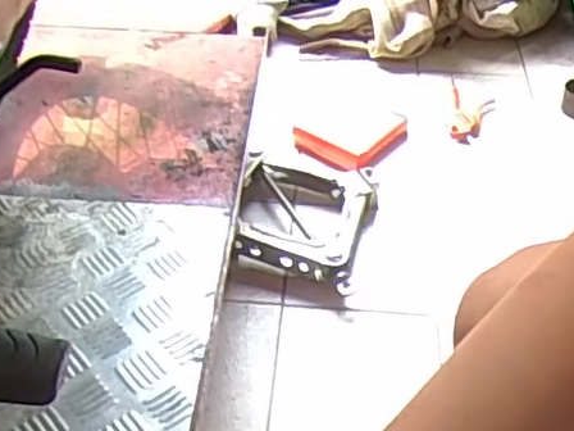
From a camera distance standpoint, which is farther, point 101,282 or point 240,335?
point 240,335

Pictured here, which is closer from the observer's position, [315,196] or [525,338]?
[525,338]

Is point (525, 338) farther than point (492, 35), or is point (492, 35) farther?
point (492, 35)

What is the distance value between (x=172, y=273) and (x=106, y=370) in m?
0.125

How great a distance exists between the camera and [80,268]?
775 millimetres

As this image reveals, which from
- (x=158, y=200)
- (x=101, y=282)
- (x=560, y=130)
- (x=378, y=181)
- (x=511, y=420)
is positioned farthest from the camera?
(x=560, y=130)

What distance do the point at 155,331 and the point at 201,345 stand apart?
0.145 ft

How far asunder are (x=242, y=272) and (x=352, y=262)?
0.474 ft

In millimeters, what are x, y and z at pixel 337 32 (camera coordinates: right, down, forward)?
(91, -329, 1400)

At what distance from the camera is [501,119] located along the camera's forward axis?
4.123ft

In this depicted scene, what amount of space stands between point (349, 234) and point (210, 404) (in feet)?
0.966

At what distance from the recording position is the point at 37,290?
752 millimetres

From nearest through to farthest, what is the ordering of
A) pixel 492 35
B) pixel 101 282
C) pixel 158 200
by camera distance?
pixel 101 282 → pixel 158 200 → pixel 492 35

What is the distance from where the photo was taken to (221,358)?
0.919 metres

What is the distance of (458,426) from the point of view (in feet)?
0.907

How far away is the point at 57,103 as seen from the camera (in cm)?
96.3

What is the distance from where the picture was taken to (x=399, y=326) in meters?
0.968

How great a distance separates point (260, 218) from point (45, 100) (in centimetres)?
31.1

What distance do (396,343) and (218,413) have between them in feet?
0.787

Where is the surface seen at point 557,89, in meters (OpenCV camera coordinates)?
(0.452, -0.211, 1.289)

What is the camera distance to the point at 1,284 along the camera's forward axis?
0.756m

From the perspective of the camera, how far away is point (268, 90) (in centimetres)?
146.3

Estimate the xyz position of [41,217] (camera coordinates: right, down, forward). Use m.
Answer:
(-0.258, 0.002, 0.821)
